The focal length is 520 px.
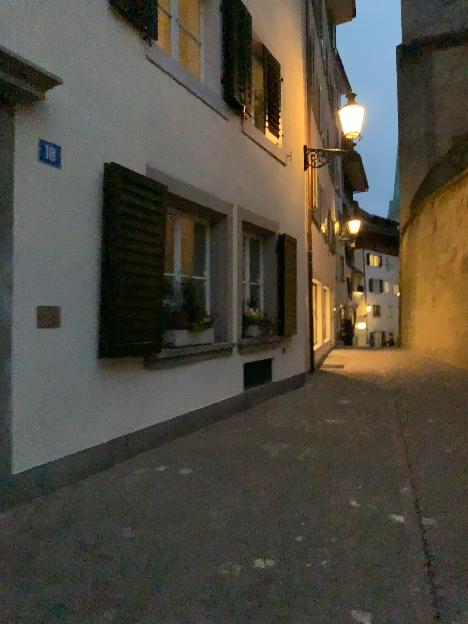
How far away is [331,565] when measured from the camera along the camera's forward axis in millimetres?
2705

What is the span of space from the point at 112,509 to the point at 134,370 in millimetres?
1454

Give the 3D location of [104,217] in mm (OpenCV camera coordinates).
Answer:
(-1004, -691, 4066)

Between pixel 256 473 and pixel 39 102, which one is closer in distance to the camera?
pixel 39 102

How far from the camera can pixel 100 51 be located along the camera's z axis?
405 centimetres

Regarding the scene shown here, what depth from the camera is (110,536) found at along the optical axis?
2.89m

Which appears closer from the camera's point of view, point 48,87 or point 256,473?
point 48,87

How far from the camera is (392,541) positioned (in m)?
3.00

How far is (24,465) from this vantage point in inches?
132

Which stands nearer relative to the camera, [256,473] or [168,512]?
[168,512]

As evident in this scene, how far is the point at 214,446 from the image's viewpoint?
470 centimetres

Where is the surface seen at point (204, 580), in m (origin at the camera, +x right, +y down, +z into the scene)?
(-0.14, 1.32, 2.50)

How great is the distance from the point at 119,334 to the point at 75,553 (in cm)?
182

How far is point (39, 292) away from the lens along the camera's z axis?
3.46 meters

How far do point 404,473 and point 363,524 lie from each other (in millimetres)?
1084

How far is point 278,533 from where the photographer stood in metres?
3.04

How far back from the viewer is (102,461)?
158 inches

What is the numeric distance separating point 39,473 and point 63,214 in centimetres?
177

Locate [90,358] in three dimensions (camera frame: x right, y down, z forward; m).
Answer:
(-1.09, 0.41, 3.96)

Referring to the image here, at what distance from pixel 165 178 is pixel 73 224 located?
1.41m

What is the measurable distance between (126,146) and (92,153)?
470 millimetres
